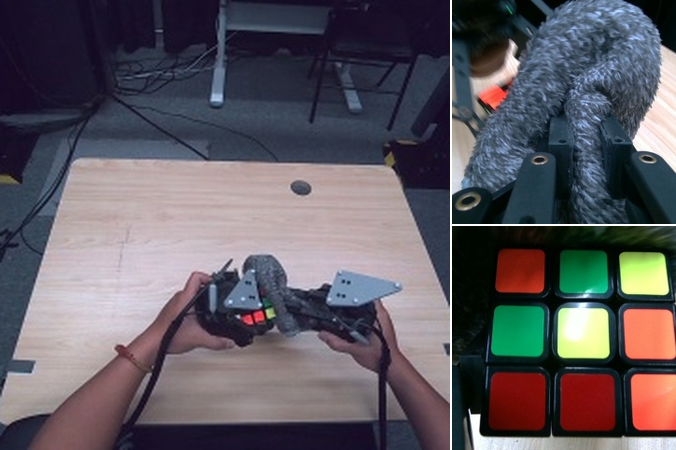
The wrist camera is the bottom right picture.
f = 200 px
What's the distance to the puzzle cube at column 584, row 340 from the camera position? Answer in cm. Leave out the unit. 7.1
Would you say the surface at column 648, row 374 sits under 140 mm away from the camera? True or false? True.
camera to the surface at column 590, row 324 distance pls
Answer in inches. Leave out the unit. 2.8
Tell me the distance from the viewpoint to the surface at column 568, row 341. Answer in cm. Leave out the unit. 7.1
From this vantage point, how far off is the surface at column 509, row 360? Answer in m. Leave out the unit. 0.069
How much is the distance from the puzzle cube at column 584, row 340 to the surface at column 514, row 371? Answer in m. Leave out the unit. 0.027
